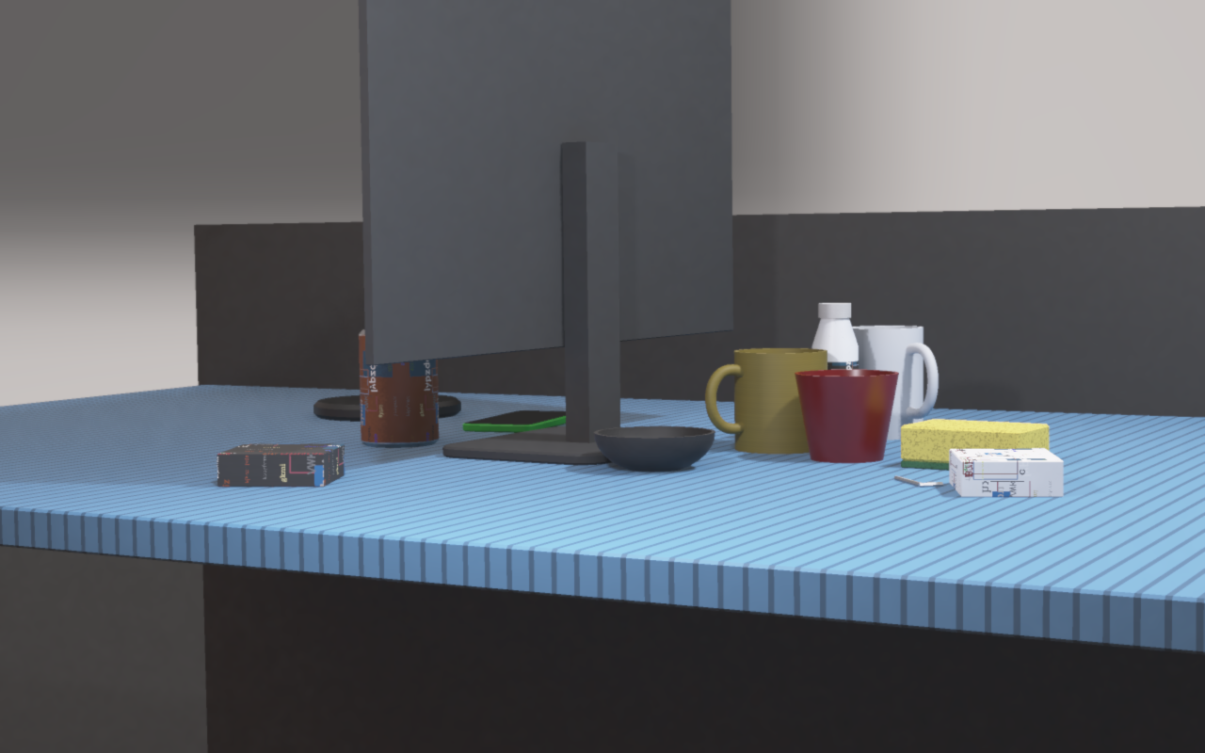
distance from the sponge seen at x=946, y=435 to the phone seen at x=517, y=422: 0.54 m.
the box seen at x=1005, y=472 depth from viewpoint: 1.44 m.
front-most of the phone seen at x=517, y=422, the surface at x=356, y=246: The phone seen at x=517, y=422.
